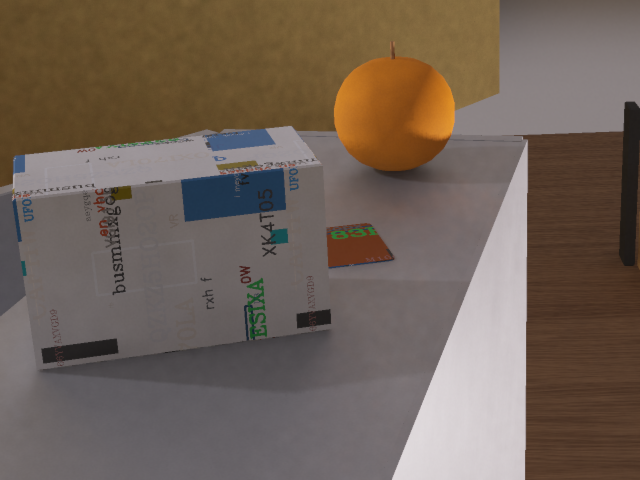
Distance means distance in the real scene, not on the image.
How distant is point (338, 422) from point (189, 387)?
0.219 feet

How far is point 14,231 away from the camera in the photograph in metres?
0.744

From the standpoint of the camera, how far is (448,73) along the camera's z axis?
18.541ft

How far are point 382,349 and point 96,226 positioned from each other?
0.126 metres

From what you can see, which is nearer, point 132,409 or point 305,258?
point 132,409

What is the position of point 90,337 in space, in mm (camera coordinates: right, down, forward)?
(-93, 40, 508)

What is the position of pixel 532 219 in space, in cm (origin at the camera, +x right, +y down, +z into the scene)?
(73.9, -7.1, 434.5)

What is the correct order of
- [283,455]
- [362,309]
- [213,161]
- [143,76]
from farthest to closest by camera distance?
1. [143,76]
2. [362,309]
3. [213,161]
4. [283,455]

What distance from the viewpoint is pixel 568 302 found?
3670 millimetres

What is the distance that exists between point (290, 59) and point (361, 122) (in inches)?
163.99

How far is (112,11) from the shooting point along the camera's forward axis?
410.7 cm

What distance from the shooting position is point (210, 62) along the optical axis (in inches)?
176.93

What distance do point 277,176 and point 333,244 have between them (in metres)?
0.128

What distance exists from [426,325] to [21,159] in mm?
187

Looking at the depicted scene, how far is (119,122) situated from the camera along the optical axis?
422.2 cm

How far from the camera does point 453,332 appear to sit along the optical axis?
531 millimetres

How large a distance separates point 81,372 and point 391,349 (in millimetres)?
126

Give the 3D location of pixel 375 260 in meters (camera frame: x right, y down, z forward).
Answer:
(0.027, 0.010, 0.602)

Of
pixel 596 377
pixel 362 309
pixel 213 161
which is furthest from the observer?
pixel 596 377

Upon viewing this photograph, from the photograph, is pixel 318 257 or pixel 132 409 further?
pixel 318 257

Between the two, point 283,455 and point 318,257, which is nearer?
point 283,455

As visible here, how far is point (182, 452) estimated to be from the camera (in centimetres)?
44.2

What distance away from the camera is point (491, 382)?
66.3cm
